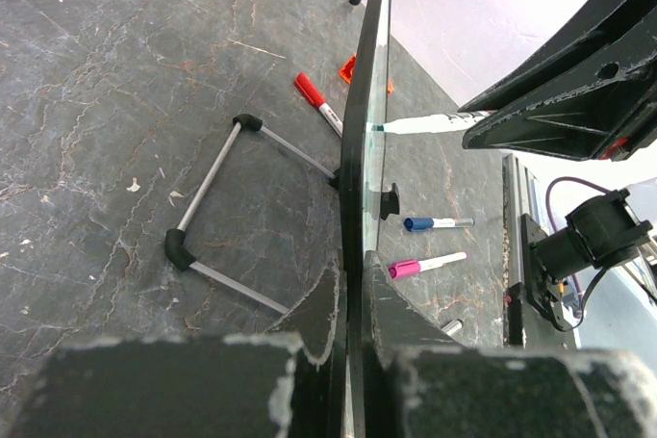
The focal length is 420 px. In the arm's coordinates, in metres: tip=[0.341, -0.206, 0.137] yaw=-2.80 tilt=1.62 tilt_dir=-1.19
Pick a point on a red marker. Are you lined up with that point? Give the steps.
Red marker: pixel (303, 82)
Going straight down, the gripper lands at: (214, 373)
Offset right in the image ≈ 0.016 m
Offset up in the image ≈ 0.302 m
Image right, in the arm's axes = (cos(yaw), sin(yaw)) = (cos(-2.80), sin(-2.80)) = (-0.942, -0.335)
Image up, in the arm's axes = (-sin(yaw), cos(yaw)) = (0.335, -0.942)
Move = offset right × image right + offset up × image up = 0.016 × (-0.942, -0.335) + 0.302 × (0.335, -0.942) = (0.086, -0.290) m
Goal = tip + move = (0.341, -0.206) + (0.086, -0.290) = (0.427, -0.496) m
Length of the move = √(0.086² + (-0.290)²) = 0.302 m
Lined up (within 0.02 m)? 0.302 ≥ 0.02, so no
